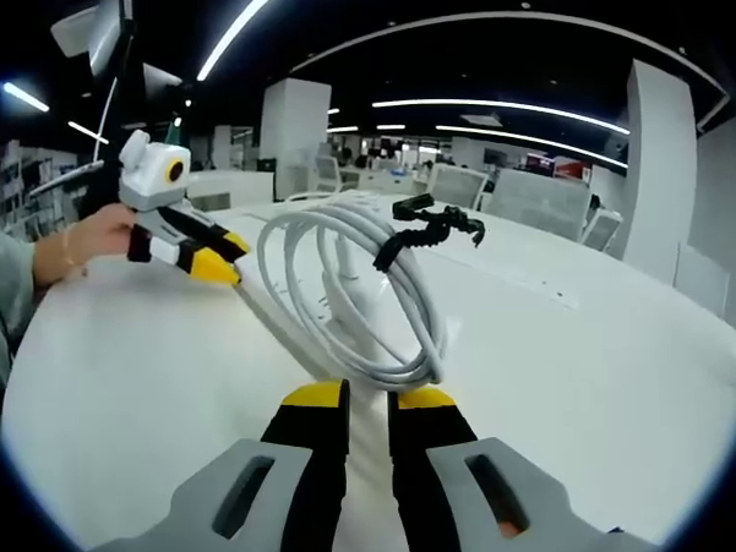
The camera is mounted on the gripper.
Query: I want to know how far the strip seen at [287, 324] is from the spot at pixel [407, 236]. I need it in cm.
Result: 14.4 centimeters
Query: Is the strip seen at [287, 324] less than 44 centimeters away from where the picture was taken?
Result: yes
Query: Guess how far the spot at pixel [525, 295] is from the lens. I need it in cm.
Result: 26.9 centimeters
